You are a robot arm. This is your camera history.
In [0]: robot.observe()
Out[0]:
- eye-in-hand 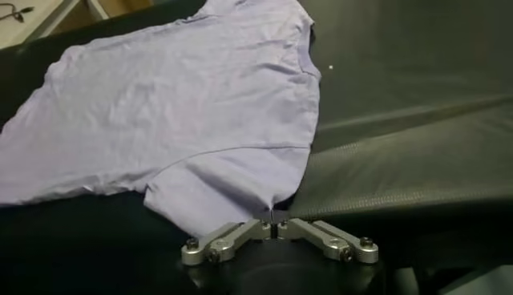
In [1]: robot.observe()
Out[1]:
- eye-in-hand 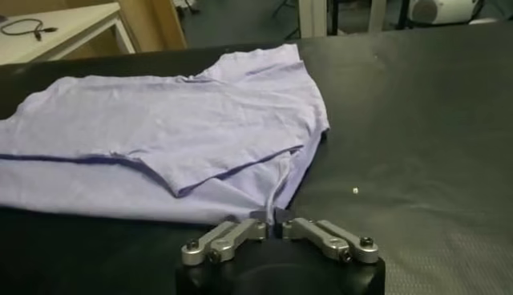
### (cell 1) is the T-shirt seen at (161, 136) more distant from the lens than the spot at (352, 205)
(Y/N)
Y

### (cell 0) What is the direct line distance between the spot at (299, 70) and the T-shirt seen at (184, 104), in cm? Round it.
17

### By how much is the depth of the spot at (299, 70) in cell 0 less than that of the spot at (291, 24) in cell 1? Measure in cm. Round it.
249

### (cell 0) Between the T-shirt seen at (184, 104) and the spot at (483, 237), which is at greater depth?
T-shirt seen at (184, 104)

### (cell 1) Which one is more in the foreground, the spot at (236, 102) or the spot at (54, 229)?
spot at (54, 229)

